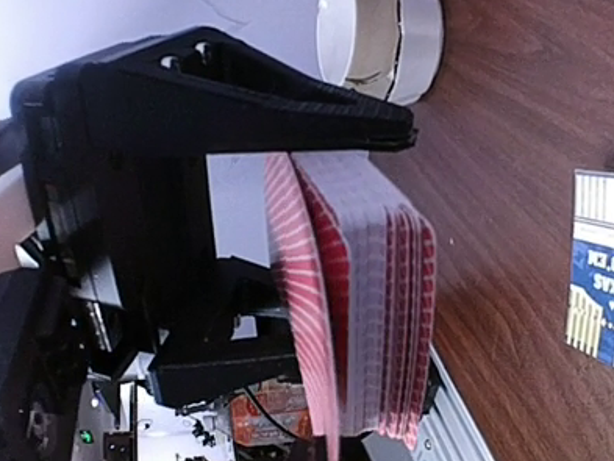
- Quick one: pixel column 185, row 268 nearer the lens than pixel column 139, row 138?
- no
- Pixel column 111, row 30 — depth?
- 51.2 centimeters
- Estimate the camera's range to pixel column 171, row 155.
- 12.5 centimeters
